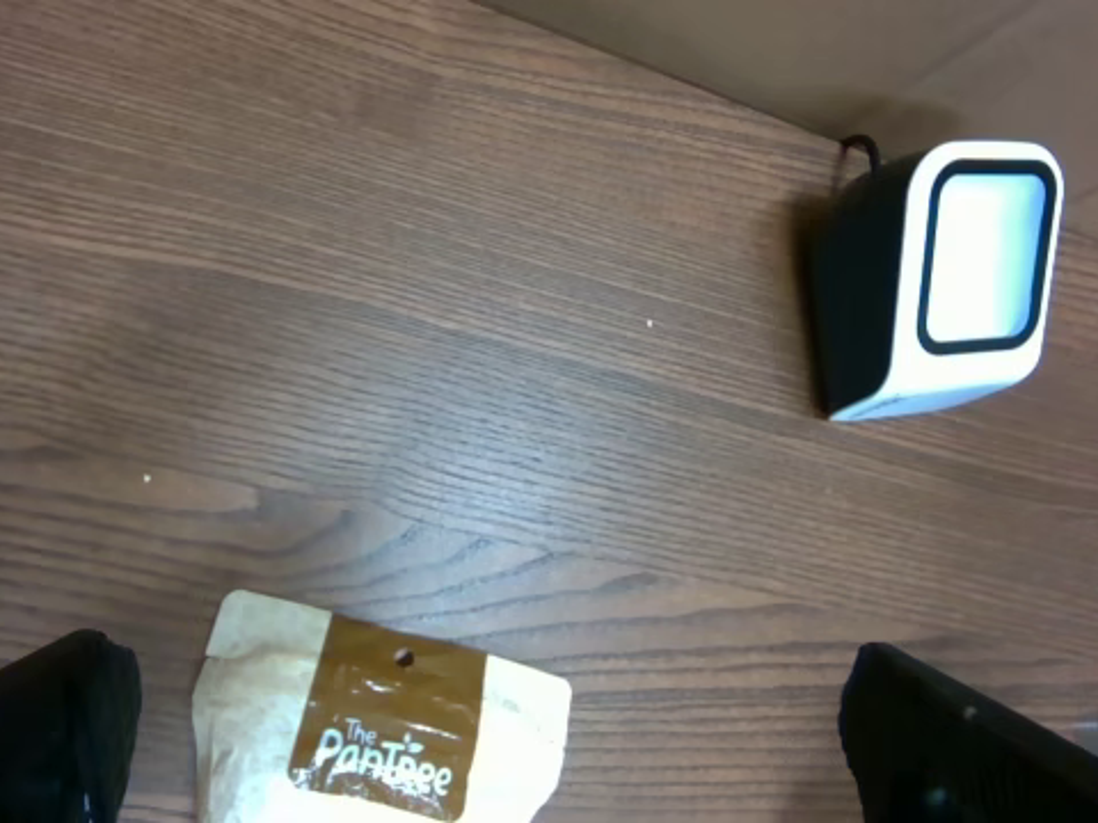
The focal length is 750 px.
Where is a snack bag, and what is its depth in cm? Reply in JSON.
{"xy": [371, 723], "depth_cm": 28.6}
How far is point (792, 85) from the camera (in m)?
0.39
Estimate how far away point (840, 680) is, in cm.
37.2
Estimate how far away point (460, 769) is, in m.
0.29
